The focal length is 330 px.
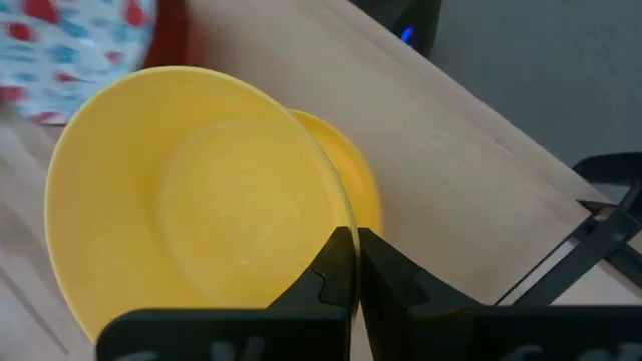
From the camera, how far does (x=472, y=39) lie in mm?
1084

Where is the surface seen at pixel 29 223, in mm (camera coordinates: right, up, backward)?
(-450, -62, -498)

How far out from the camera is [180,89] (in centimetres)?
12.0

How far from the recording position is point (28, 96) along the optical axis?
189mm

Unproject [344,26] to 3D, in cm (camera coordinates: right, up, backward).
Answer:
(1.6, 10.7, -22.2)

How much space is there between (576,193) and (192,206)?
0.213m

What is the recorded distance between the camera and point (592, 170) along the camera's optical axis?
36.2cm

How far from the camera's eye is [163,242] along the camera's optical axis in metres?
0.154

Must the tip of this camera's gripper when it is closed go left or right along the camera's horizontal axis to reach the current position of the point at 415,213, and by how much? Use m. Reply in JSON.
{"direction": "right", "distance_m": 0.051}

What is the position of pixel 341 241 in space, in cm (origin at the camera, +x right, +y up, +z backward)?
(0.6, -1.7, -9.3)

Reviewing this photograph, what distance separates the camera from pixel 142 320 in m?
0.036

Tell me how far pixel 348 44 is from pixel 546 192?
155 mm

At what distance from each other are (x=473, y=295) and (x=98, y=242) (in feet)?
0.675

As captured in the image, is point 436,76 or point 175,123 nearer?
point 175,123

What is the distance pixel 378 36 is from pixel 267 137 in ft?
0.430

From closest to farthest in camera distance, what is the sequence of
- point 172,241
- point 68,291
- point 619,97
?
point 68,291 → point 172,241 → point 619,97

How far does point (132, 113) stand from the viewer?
125 millimetres

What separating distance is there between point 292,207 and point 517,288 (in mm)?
153

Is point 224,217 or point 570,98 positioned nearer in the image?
point 224,217

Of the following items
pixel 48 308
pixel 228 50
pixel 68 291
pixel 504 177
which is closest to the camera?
pixel 68 291

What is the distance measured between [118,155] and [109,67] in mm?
120

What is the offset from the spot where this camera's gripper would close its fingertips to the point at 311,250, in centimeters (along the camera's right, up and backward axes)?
(-1.5, -1.0, -3.0)

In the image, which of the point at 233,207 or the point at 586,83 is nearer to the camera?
the point at 233,207

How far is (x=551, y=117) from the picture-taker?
1.025 metres

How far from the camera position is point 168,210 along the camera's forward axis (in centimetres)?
15.3

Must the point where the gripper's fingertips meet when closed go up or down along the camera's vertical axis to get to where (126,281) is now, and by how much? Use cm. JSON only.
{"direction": "down", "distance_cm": 2.4}

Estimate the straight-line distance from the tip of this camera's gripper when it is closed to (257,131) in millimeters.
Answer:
60
